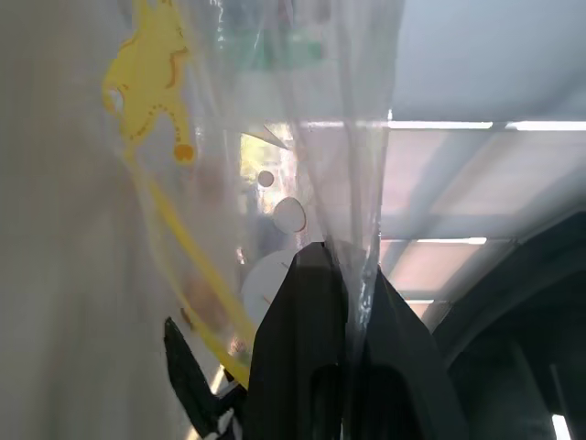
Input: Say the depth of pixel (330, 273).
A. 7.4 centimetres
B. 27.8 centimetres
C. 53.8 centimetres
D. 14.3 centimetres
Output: A. 7.4 centimetres
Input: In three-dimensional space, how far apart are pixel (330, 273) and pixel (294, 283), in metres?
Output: 0.008 metres
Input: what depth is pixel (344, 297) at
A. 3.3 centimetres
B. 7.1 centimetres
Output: B. 7.1 centimetres
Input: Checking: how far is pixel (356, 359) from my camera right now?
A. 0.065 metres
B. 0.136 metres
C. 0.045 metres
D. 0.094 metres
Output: A. 0.065 metres
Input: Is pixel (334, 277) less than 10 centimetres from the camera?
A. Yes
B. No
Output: A. Yes
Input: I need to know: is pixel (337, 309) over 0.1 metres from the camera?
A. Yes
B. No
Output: B. No
